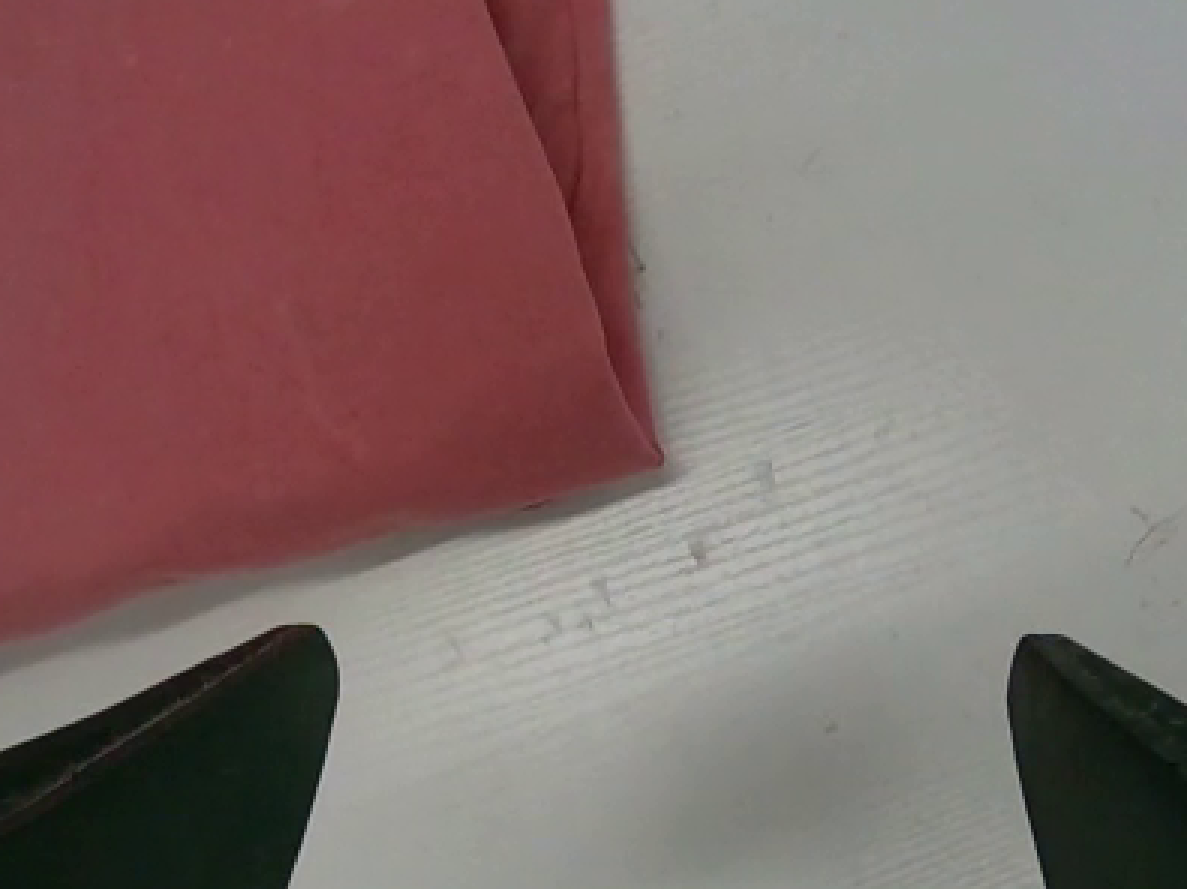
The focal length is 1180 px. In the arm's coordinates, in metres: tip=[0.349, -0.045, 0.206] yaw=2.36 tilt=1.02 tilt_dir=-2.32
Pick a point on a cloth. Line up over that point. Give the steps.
Cloth: pixel (193, 187)
Spot straight below the gripper: (724, 669)
Offset right in the picture ≈ -0.132 m
Offset up in the picture ≈ 0.119 m
Picture right, in the arm's axes = (cos(yaw), sin(yaw)) = (cos(2.36), sin(2.36)) = (-0.710, 0.704)
Picture up, in the arm's axes = (-sin(yaw), cos(yaw)) = (-0.704, -0.710)
Move = offset right · picture right + offset up · picture up = -0.132 · (-0.710, 0.704) + 0.119 · (-0.704, -0.710) = (0.010, -0.177) m
Target = tip + move = (0.349, -0.045) + (0.010, -0.177) = (0.359, -0.222) m
Distance to move = √(0.010² + (-0.177)²) = 0.177 m
Lined up already (within 0.02 m)? 0.177 ≥ 0.02, so no
